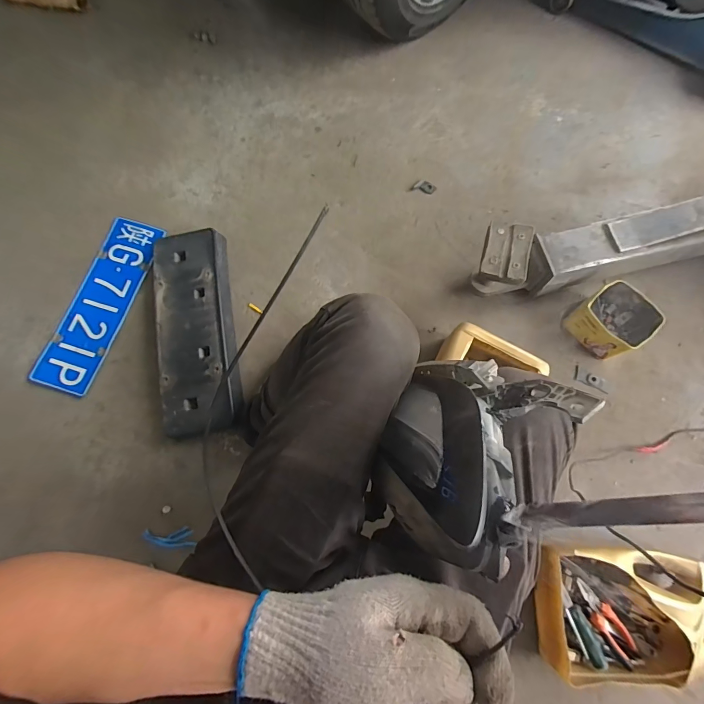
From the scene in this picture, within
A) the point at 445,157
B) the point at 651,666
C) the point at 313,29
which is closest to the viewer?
the point at 651,666

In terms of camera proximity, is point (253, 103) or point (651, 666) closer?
point (651, 666)

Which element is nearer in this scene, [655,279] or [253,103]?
[655,279]

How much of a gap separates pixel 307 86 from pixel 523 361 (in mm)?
949

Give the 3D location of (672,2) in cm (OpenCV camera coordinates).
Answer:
(90.3, -98.5, 100.9)

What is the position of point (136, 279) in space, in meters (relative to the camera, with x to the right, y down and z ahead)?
(-0.521, -0.175, 0.864)

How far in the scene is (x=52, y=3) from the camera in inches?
42.97

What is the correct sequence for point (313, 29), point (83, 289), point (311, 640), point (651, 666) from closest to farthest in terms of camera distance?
point (311, 640) < point (651, 666) < point (83, 289) < point (313, 29)

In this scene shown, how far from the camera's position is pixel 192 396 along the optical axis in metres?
0.751

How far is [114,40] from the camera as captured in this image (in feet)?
3.520

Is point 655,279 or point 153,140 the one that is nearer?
point 655,279

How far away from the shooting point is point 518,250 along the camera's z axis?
0.687 m

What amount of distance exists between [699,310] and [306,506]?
1053 mm

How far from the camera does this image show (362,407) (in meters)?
0.354

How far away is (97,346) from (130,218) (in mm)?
370

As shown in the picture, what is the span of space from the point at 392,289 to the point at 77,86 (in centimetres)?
104.0

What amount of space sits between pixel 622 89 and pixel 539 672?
1459 mm

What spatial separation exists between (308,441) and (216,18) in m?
1.363

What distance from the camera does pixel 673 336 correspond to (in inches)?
32.86

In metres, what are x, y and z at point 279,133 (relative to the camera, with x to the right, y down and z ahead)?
(-0.197, -0.593, 0.974)

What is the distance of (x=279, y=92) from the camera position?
3.307 ft

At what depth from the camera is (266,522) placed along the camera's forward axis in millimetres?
339

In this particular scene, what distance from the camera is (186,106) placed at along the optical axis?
1.004 metres
